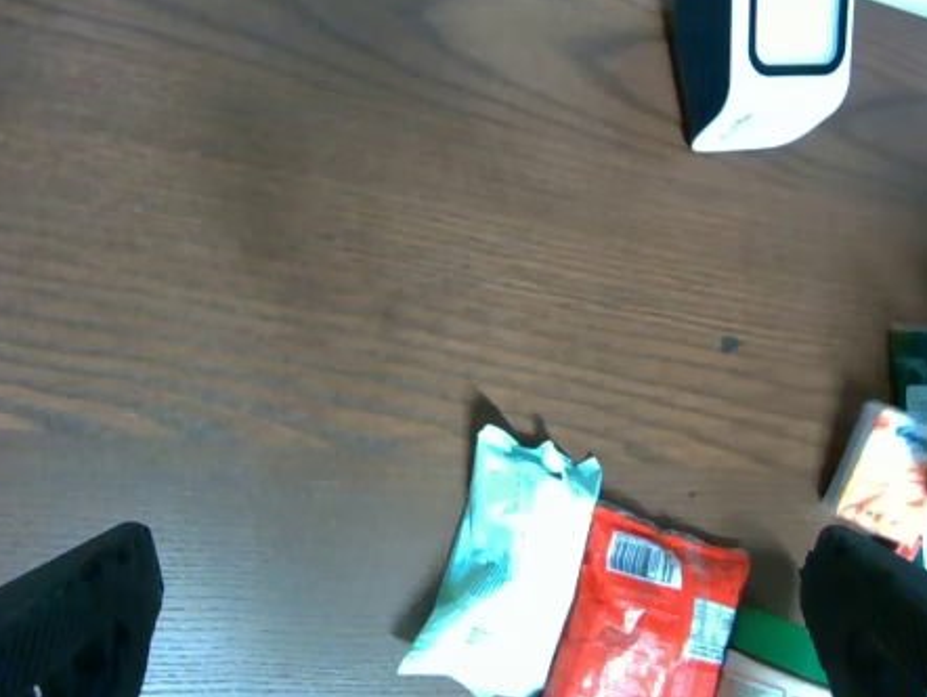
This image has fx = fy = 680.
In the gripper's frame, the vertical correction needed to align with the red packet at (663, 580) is 21.2 centimeters down.
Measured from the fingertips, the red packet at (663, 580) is 30.5 centimeters away.
